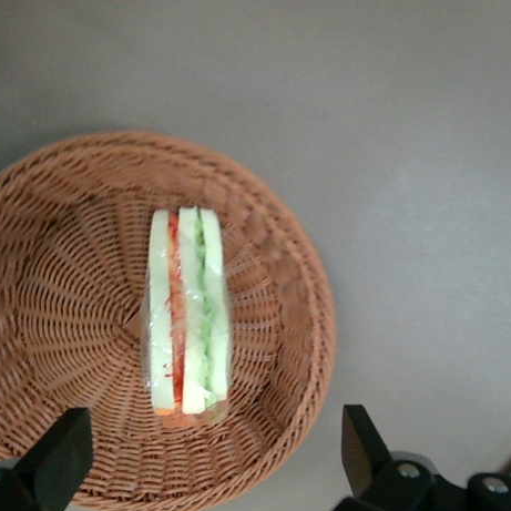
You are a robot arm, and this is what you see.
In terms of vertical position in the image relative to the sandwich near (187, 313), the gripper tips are further down.
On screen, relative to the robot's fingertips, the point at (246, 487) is lower.
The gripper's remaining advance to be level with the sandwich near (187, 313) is 10.7 cm.
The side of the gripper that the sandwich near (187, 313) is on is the left.
